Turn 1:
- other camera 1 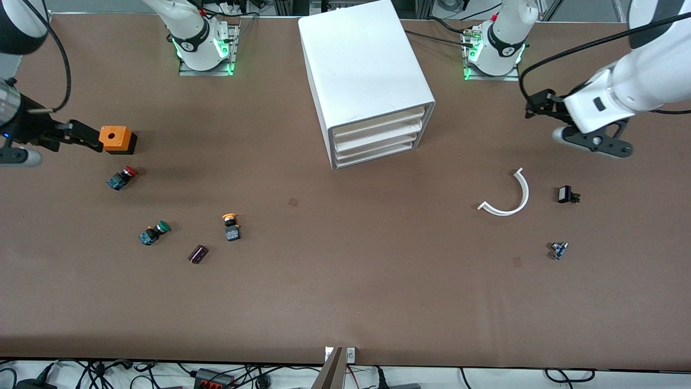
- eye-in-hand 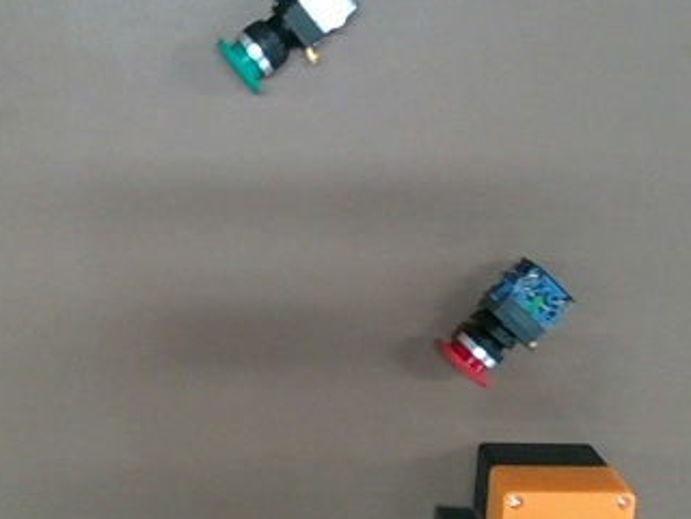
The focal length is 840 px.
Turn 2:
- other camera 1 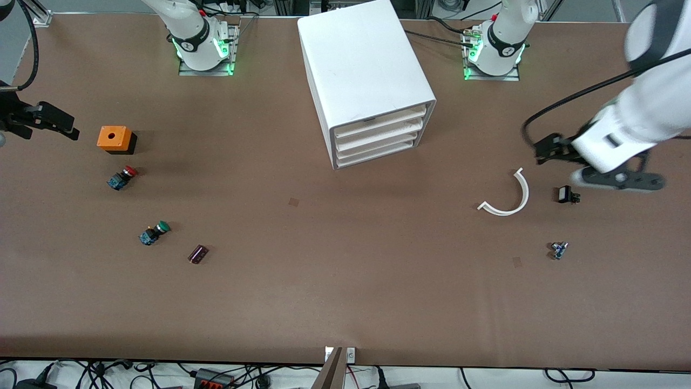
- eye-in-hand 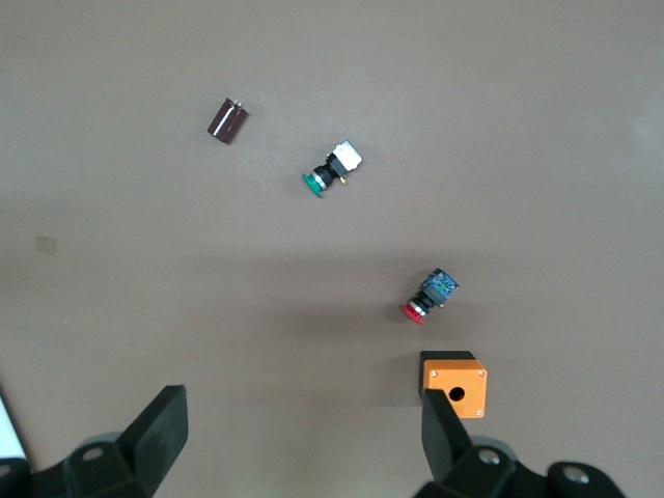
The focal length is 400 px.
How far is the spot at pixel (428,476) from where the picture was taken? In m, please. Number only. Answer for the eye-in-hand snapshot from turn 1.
0.572
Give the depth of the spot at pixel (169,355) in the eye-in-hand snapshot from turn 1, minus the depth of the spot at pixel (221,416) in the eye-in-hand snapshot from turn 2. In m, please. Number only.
-0.081
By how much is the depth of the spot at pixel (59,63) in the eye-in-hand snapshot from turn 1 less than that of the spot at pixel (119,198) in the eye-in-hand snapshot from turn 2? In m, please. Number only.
0.079
